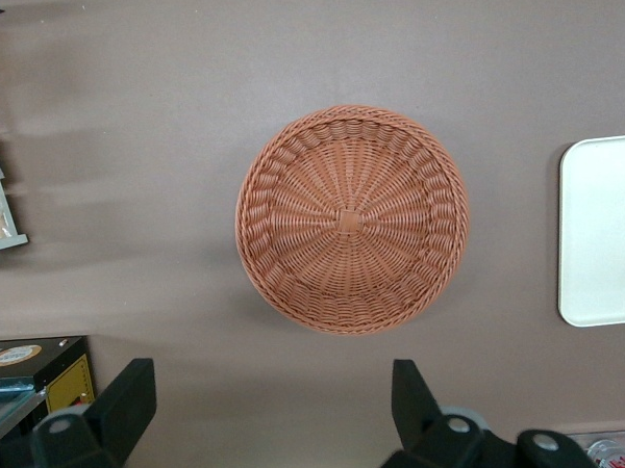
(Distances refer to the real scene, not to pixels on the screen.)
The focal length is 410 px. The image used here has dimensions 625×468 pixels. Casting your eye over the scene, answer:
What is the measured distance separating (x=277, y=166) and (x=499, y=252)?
33.2 centimetres

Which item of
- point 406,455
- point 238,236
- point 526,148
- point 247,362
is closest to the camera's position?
point 406,455

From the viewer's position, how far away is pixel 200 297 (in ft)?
1.90

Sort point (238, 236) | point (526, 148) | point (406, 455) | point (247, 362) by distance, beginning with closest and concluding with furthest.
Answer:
point (406, 455)
point (238, 236)
point (526, 148)
point (247, 362)

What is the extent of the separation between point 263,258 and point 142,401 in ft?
1.33

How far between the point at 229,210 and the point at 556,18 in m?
0.49

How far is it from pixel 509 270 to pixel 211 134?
17.97 inches

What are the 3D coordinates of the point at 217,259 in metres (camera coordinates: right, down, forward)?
(-0.135, 0.036, 0.570)

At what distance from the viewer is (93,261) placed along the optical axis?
0.57 metres

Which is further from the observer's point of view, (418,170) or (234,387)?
(234,387)

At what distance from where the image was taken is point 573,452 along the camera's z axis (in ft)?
0.31

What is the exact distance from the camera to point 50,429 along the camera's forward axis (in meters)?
0.10

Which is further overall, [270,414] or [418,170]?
[270,414]

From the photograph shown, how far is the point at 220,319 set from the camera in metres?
0.59

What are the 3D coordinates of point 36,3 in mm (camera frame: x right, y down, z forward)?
(-352, -295, 512)

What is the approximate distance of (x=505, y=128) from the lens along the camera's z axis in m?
0.54

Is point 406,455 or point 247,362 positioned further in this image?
point 247,362

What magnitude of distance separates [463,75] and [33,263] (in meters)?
0.65

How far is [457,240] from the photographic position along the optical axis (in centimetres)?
51.2

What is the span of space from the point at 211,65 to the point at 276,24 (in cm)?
9.8

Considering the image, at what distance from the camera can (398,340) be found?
0.59 m

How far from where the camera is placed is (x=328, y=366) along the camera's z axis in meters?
0.60

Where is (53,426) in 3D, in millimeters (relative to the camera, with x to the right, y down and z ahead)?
(-67, 50, 102)
